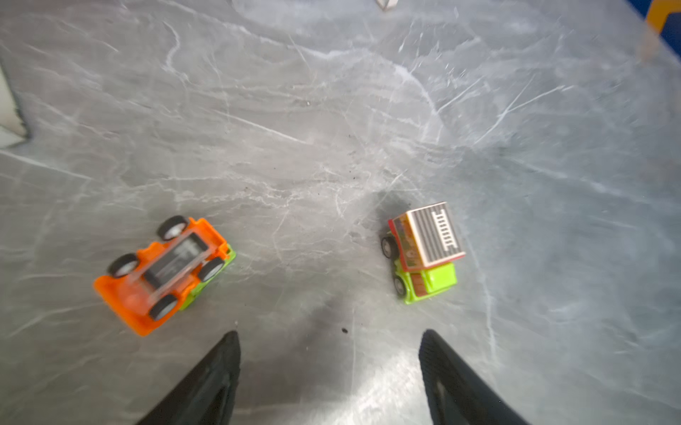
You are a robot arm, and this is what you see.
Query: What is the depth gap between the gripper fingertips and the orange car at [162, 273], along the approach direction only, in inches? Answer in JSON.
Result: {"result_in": 0.8}
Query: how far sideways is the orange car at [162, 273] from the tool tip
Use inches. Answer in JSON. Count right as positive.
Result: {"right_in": -2.9}
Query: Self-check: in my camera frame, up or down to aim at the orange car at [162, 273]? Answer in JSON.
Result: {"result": "up"}
